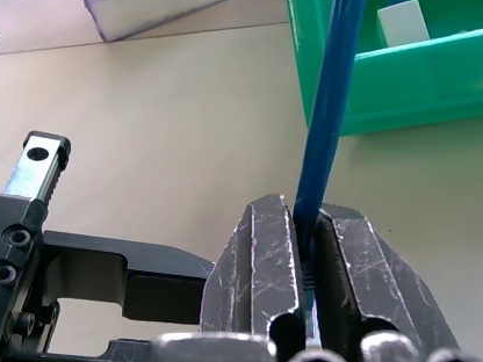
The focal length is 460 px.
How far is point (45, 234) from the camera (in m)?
0.12
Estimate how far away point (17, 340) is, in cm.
10.6
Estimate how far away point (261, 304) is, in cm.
6.3
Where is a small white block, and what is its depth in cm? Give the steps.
Position in the image: (401, 20)
Opposite edges: (383, 31), (423, 19)
Apparent span = sqrt((423 - 383)^2 + (31 - 19)^2) = 42 px
True span: about 1.7 cm
Distance from the camera = focal length * true span / apparent span = 460 * 1.7 / 42 = 18.6 cm
